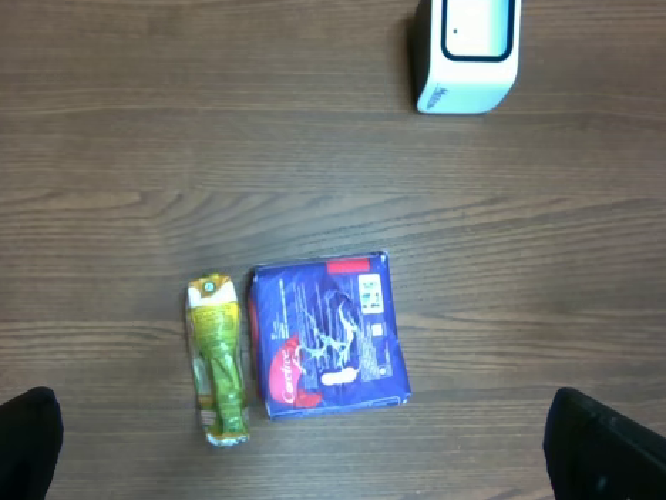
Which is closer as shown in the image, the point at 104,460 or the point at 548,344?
the point at 104,460

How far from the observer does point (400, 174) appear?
48.5cm

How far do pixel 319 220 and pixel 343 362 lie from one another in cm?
14.8

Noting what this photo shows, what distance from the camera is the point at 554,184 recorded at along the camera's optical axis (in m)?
0.51

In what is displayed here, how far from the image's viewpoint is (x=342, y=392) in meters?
0.37

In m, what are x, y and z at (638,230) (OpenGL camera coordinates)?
(0.326, 0.021, -0.520)

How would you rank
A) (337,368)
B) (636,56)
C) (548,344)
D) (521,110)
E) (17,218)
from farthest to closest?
1. (636,56)
2. (521,110)
3. (548,344)
4. (17,218)
5. (337,368)

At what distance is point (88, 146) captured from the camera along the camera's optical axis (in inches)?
17.04

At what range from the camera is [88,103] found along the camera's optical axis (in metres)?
0.44

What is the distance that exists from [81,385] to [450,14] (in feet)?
1.57

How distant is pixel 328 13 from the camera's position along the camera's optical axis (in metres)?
0.51

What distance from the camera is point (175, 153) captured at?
0.45 meters

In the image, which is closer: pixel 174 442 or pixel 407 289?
pixel 174 442

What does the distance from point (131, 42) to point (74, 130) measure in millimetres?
111

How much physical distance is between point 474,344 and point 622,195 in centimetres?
24.0

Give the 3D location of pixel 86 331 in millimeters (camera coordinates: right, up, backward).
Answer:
(-224, -74, -401)

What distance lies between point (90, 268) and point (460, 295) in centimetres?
35.7

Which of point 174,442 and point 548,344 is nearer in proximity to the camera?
point 174,442

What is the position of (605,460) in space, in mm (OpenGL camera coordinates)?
(43, -33, -76)

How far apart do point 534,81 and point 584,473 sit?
53.8cm

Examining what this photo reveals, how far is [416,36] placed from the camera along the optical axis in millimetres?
492

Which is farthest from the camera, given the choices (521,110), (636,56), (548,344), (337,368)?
(636,56)

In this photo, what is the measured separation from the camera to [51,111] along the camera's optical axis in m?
0.43
